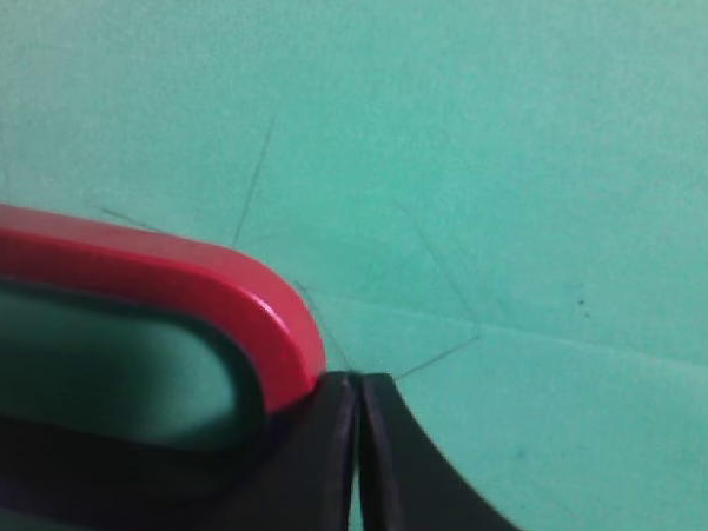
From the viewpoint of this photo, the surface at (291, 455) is 3.4 in away.
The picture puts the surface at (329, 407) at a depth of 3.8 in.
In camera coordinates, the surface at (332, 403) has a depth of 3.9 in.
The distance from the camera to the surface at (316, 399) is 4.0 in.
